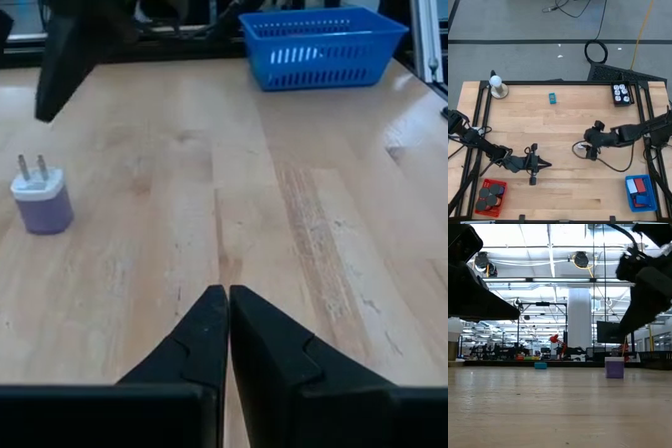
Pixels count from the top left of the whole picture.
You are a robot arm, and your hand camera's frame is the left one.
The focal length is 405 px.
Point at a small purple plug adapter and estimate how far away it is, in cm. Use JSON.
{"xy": [43, 202], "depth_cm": 24.6}
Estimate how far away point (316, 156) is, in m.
0.324
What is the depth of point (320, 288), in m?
0.216
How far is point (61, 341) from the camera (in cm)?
19.8
